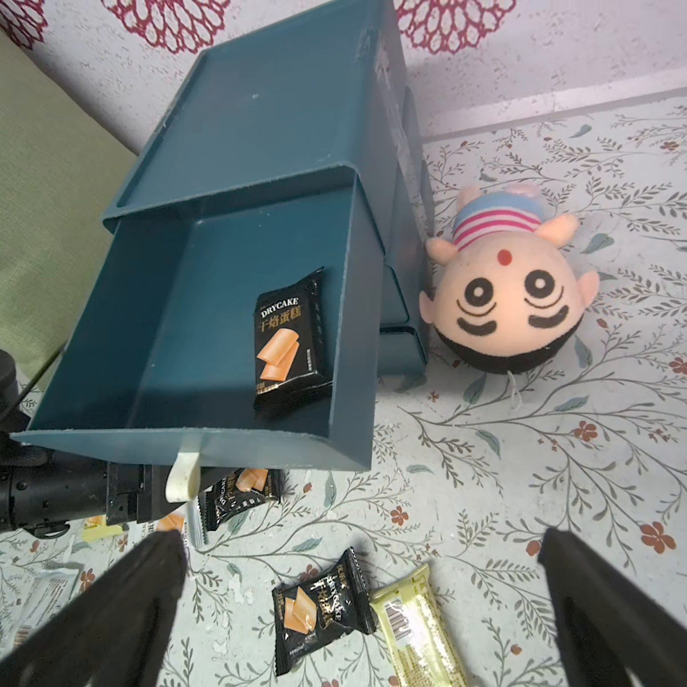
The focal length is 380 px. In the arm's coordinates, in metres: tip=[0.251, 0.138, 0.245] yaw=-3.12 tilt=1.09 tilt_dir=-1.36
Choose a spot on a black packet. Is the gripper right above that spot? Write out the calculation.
Black packet: pixel (337, 590)
Going straight down, the gripper lands at: (475, 597)
Gap right in the image: about -0.101 m
Gap up in the image: about 0.003 m
Image right, in the arm's axes = (cos(yaw), sin(yaw)) = (cos(-3.12), sin(-3.12)) = (-1.000, -0.022)
Image up, in the arm's axes = (-sin(yaw), cos(yaw)) = (0.022, -1.000)
Move = gap right * image right + gap up * image up = -0.101 * (-1.000, -0.022) + 0.003 * (0.022, -1.000) = (0.101, -0.001) m
Target = tip + move = (0.251, 0.138) + (0.101, -0.001) = (0.352, 0.137) m
Distance to move = sqrt(0.101^2 + (-0.001)^2) = 0.101 m
Lined up (within 0.02 m)? 0.101 >= 0.02, so no
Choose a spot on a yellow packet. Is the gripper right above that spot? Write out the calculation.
Yellow packet: pixel (406, 607)
Going straight down, the gripper lands at: (475, 597)
Gap right in the image: about -0.048 m
Gap up in the image: about -0.006 m
Image right, in the arm's axes = (cos(yaw), sin(yaw)) = (cos(-3.12), sin(-3.12)) = (-1.000, -0.022)
Image up, in the arm's axes = (-sin(yaw), cos(yaw)) = (0.022, -1.000)
Move = gap right * image right + gap up * image up = -0.048 * (-1.000, -0.022) + (-0.006) * (0.022, -1.000) = (0.048, 0.007) m
Target = tip + move = (0.251, 0.138) + (0.048, 0.007) = (0.299, 0.145) m
Distance to move = sqrt(0.048^2 + 0.007^2) = 0.049 m
Lined up (within 0.02 m)? 0.049 >= 0.02, so no
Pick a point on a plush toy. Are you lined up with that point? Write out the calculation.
Plush toy: pixel (505, 311)
Going straight down, the gripper lands at: (475, 597)
Gap right in the image: about 0.058 m
Gap up in the image: about 0.167 m
Image right, in the arm's axes = (cos(yaw), sin(yaw)) = (cos(-3.12), sin(-3.12)) = (-1.000, -0.022)
Image up, in the arm's axes = (-sin(yaw), cos(yaw)) = (0.022, -1.000)
Move = gap right * image right + gap up * image up = 0.058 * (-1.000, -0.022) + 0.167 * (0.022, -1.000) = (-0.054, -0.168) m
Target = tip + move = (0.251, 0.138) + (-0.054, -0.168) = (0.197, -0.030) m
Distance to move = sqrt((-0.054)^2 + (-0.168)^2) = 0.176 m
Lined up (within 0.02 m)? 0.176 >= 0.02, so no
